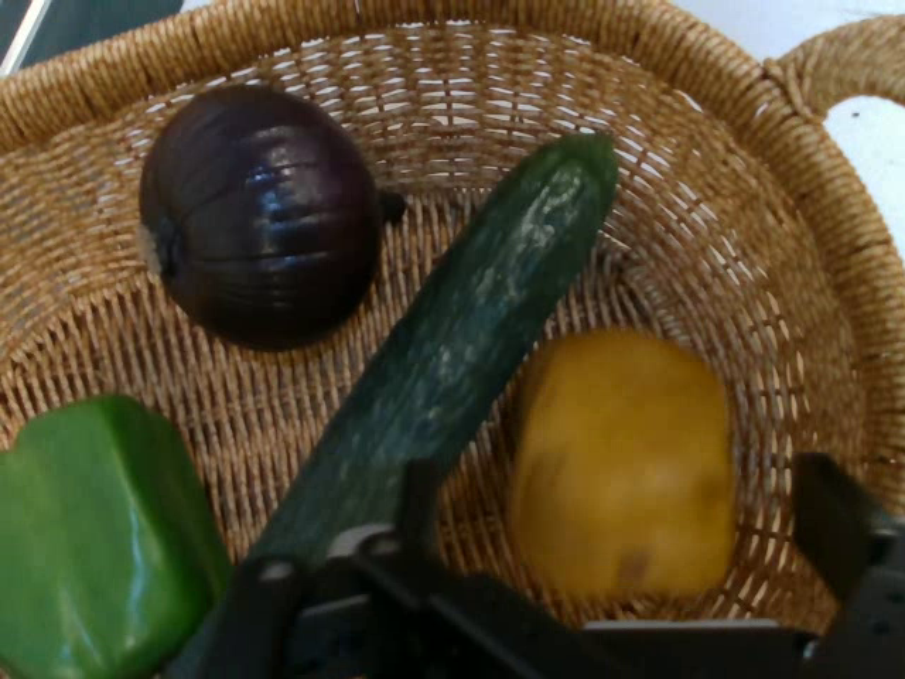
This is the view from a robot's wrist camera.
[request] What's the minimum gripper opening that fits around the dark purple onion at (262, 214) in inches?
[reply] The dark purple onion at (262, 214): about 3.0 inches.
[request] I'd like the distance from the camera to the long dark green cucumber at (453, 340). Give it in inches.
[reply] The depth is 9.9 inches.
